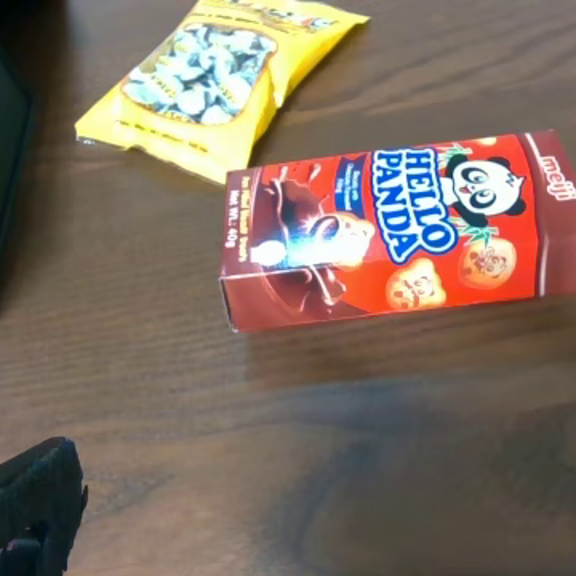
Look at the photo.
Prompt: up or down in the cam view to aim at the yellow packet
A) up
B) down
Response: A)

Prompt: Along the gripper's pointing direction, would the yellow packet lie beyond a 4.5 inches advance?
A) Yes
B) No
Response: A)

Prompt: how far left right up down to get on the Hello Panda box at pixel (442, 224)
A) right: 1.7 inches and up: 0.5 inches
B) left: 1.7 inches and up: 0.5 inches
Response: A)

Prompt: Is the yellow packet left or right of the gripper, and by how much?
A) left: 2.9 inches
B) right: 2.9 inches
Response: A)

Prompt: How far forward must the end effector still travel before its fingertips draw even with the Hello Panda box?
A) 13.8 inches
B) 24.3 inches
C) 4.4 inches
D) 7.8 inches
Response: C)

